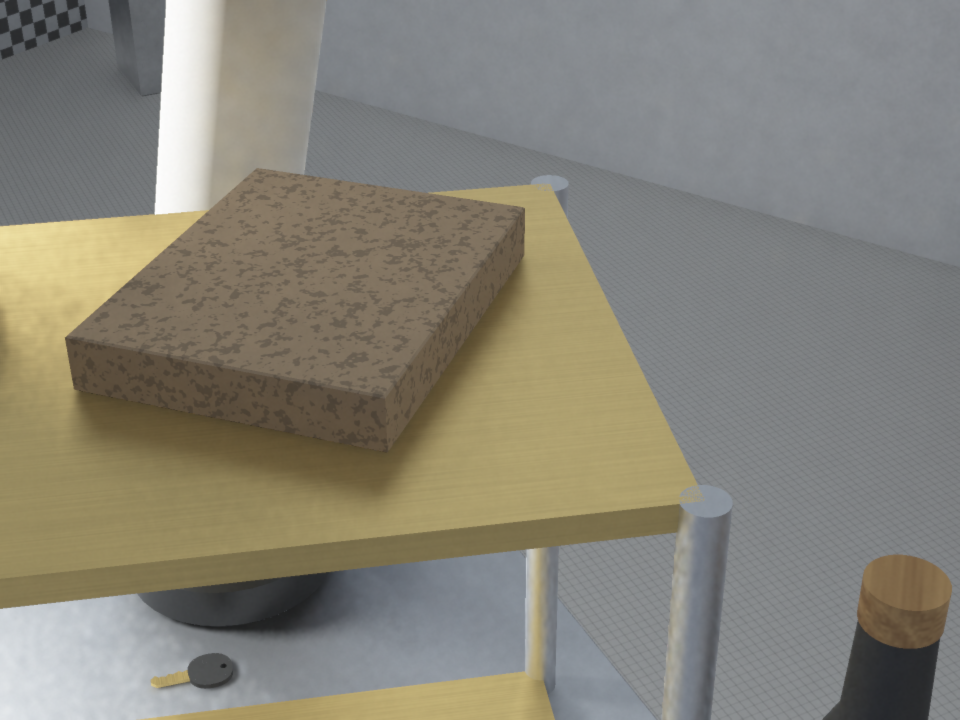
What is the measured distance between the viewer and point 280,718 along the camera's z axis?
86.6 cm

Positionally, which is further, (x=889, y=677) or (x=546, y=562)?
(x=546, y=562)

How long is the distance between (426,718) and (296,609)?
5.49 inches

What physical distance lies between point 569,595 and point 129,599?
1427mm

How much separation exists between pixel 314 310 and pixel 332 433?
58 mm

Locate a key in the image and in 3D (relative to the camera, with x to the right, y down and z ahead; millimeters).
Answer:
[200,672], at (-169, 189, 912)

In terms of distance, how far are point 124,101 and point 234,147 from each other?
3.442 metres

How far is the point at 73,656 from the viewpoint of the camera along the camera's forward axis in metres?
0.929

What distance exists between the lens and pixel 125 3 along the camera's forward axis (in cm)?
398.7

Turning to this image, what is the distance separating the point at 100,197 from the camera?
3557 millimetres

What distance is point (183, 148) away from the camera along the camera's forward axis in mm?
781

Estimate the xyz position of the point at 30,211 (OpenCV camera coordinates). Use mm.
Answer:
(-1041, -344, 3495)

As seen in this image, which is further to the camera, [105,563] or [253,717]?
[253,717]

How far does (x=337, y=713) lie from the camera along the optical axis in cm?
86.9

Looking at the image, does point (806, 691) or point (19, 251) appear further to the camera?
point (806, 691)

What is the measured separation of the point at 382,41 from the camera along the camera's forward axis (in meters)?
3.906

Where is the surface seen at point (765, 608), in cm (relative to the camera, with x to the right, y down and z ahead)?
(43.6, 38.0, 230.8)

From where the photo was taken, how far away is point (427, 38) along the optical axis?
381.5cm
